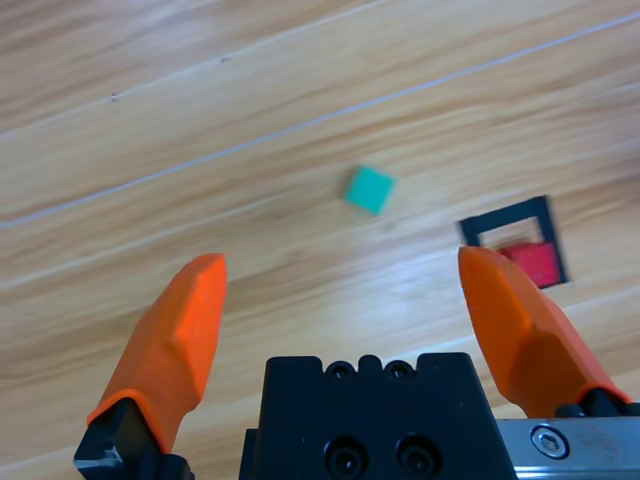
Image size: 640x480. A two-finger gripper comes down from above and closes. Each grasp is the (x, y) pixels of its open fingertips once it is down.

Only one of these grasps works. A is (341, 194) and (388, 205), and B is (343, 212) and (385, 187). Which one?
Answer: A

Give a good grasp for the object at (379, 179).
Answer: [[343, 180], [393, 202]]

